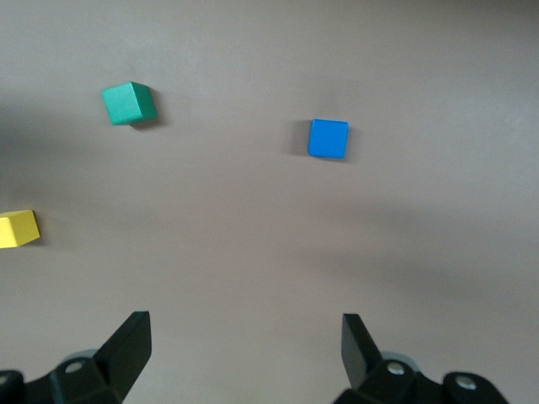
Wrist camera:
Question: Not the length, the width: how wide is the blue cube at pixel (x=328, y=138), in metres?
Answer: 0.049 metres

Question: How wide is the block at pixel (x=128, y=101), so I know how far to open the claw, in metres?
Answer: 0.066 metres

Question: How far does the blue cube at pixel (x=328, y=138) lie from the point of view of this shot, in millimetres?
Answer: 445 millimetres

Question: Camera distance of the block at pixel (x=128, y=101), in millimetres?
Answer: 449 millimetres

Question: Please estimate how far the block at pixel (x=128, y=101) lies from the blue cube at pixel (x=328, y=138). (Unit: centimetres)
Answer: 28.2 centimetres

